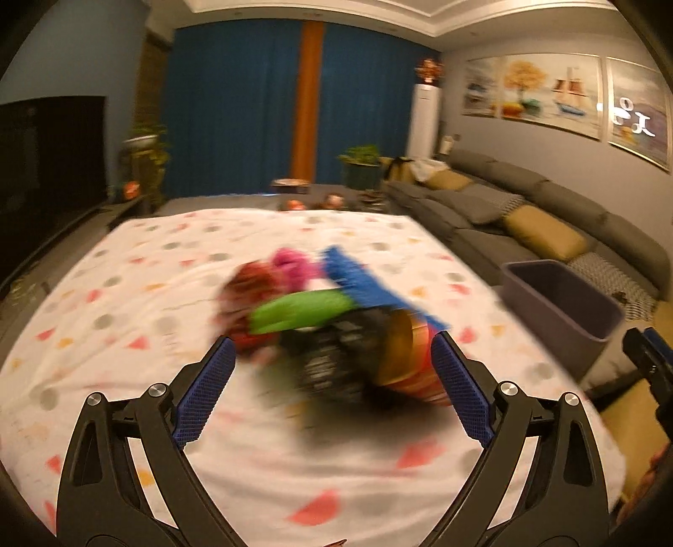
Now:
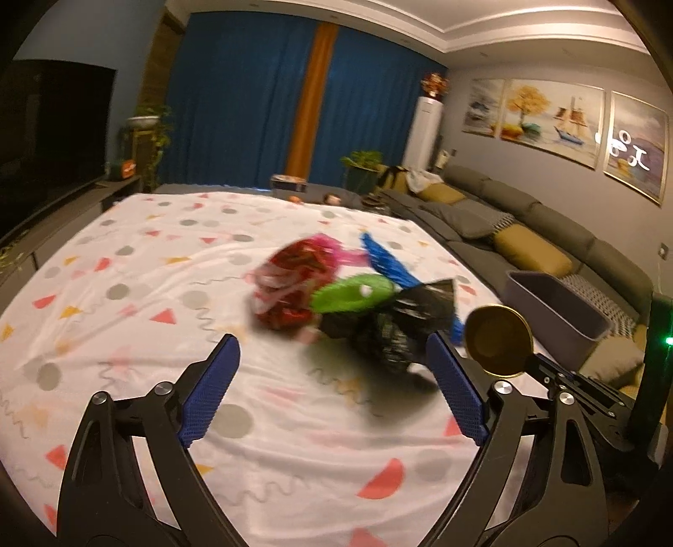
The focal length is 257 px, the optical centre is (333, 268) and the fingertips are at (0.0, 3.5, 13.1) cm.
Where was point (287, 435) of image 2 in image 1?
[228, 456]
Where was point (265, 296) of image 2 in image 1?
[221, 320]
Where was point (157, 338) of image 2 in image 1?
[131, 364]
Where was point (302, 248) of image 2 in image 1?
[247, 272]
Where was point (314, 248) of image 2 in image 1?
[262, 271]
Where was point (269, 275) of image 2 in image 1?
[225, 299]
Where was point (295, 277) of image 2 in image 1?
[247, 300]
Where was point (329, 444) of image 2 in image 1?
[266, 468]
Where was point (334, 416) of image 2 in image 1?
[274, 441]
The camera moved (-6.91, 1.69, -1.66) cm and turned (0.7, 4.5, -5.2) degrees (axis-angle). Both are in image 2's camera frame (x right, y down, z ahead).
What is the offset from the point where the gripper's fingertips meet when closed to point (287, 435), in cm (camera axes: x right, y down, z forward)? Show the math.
Match in image 1: (228, 456)
Lens distortion: too large to triangulate
Depth ≈ 14.8 cm
Right of the camera ≈ -3.2 cm
Down from the camera ≈ 11.6 cm
From the fingertips = (right, down, depth) - fingertips = (-3.2, 11.6, 14.8) - (0.0, 3.5, 13.1) = (-3.2, 8.1, 1.7) cm
Would the fingertips close on that exact spot? no
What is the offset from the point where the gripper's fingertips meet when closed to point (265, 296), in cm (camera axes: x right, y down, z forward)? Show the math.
Match in image 1: (221, 320)
Lens distortion: too large to triangulate
Depth ≈ 23.7 cm
Right of the camera ≈ -6.5 cm
Down from the camera ≈ 2.7 cm
From the fingertips = (right, down, depth) - fingertips = (-6.5, 2.7, 23.7) - (0.0, 3.5, 13.1) = (-6.5, -0.8, 10.6) cm
Would the fingertips close on that exact spot? no
